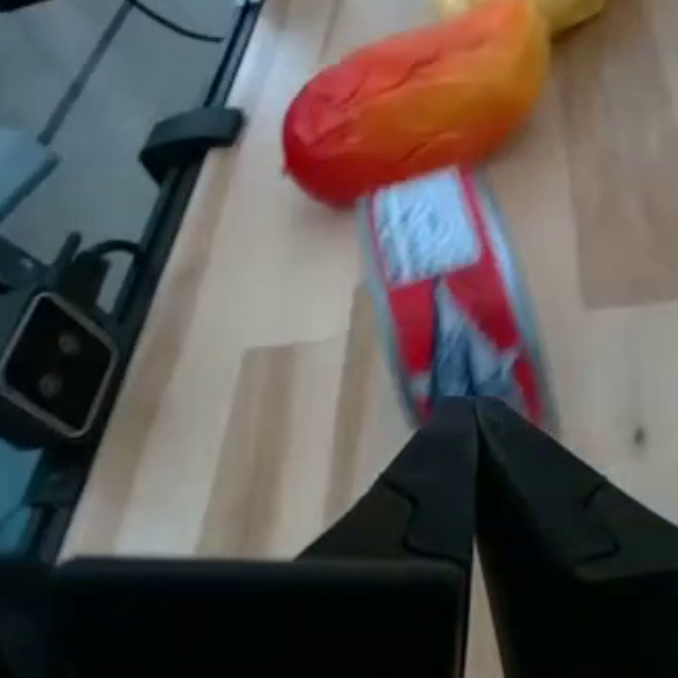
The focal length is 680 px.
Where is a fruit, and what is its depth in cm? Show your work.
Position in the image: (409, 110)
Opposite edges: (286, 155), (548, 57)
Size in pixels = √((548 − 286)² + (155 − 57)²) = 280 px
Physical size ≈ 11.4 cm
Depth = focal length × physical size ÷ size in pixels = 680 × 11.4 ÷ 280 = 27.7 cm
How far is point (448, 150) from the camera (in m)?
0.276
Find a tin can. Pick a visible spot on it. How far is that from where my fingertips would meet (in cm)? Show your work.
Where the fingertips would meet: at (471, 423), depth ≈ 10.9 cm
Tin can: at (455, 314), depth ≈ 15.2 cm
Forward = object depth − fingertip depth = 15.2 − 10.9 = 4.3 cm
Right of the fingertips ≈ 0.0 cm
Down from the fingertips ≈ -1.7 cm
Distance = √(forward² + right² + down²) = √(4.3² + 0.0² + (-1.7)²) = 4.6 cm
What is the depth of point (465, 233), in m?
0.160
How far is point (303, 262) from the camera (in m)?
0.290
